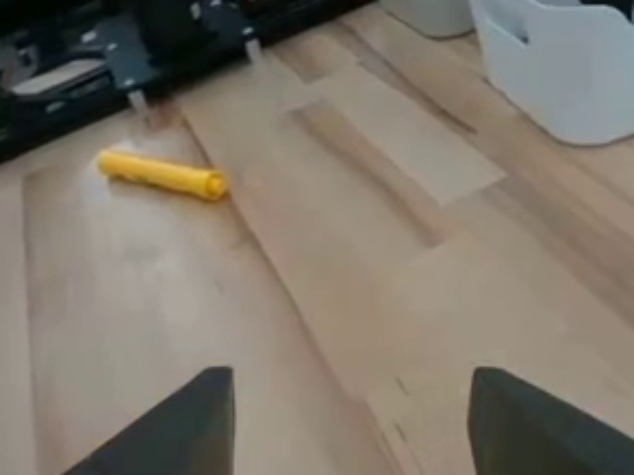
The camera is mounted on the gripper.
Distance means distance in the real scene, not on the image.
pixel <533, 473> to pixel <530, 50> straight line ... 33.0 cm
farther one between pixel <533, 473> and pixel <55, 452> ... pixel <55, 452>
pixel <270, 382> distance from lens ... 31.0 cm
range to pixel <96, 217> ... 46.7 cm
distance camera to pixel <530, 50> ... 37.7 cm
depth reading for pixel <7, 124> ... 58.0 cm
